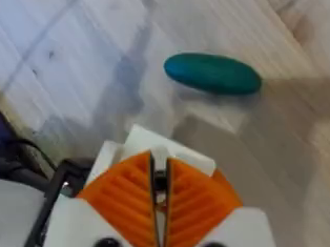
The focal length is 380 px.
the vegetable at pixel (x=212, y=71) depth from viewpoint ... 34.4 centimetres.
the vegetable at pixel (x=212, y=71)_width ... 3.4 centimetres.
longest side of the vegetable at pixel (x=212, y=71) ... 9.0 centimetres.
